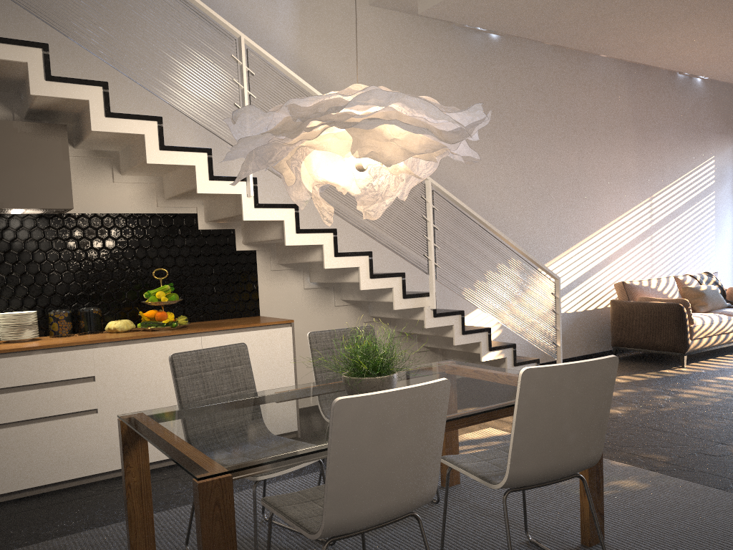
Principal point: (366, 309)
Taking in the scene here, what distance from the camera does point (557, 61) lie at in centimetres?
701

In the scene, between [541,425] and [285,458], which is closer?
[285,458]

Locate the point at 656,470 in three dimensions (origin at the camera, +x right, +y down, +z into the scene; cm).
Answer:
(168, 93, 368)

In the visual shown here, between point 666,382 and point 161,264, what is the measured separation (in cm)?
468

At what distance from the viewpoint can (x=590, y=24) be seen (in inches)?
237

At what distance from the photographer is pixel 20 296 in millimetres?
4188

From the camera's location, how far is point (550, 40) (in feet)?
21.0

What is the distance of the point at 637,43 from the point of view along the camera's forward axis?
21.8 feet

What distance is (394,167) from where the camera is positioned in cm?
255

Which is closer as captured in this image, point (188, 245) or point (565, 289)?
point (188, 245)

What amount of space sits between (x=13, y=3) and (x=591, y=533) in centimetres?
462

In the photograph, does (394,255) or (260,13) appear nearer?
(260,13)

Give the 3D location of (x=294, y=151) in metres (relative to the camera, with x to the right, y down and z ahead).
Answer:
(-0.27, -0.60, 2.39)

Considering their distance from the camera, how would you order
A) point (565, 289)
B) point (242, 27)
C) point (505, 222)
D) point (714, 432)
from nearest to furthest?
point (714, 432), point (242, 27), point (505, 222), point (565, 289)

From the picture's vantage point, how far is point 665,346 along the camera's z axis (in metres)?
6.83

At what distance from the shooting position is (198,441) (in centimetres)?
215

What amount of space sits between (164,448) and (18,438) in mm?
2127

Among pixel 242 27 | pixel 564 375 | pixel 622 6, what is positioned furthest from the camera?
pixel 622 6

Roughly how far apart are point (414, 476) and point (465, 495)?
1.54 metres

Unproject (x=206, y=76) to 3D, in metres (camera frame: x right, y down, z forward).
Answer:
(-0.98, -1.42, 3.88)

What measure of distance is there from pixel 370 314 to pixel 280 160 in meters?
3.05

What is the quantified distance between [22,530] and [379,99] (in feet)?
9.23

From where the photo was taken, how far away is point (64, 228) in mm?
4318
